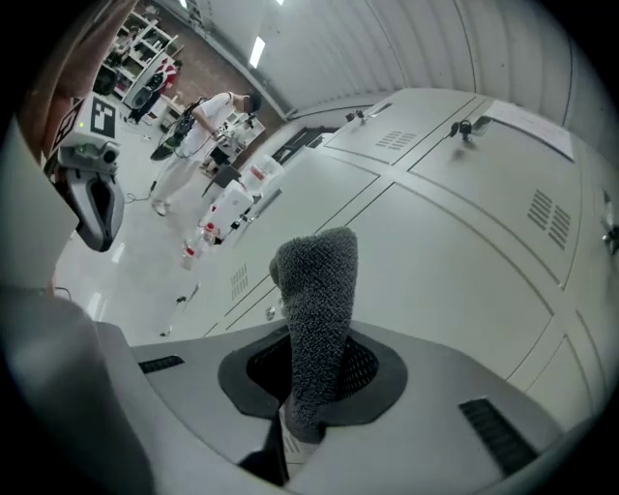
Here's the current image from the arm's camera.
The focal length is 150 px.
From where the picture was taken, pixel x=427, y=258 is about 0.13 m away.
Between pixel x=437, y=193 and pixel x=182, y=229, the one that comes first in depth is pixel x=437, y=193.
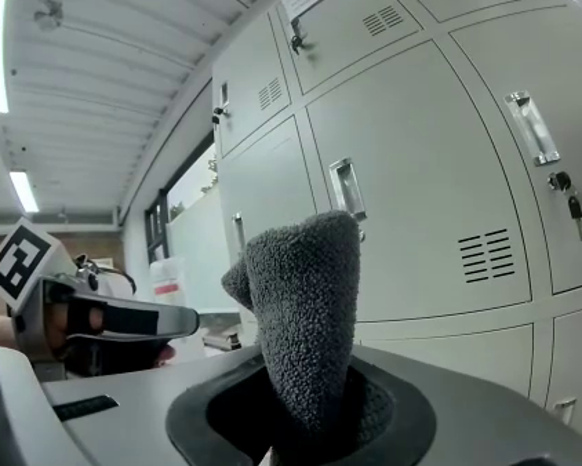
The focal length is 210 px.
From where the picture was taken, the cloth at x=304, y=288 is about 0.06 m away.
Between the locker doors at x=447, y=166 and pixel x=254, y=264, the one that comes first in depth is pixel x=254, y=264.
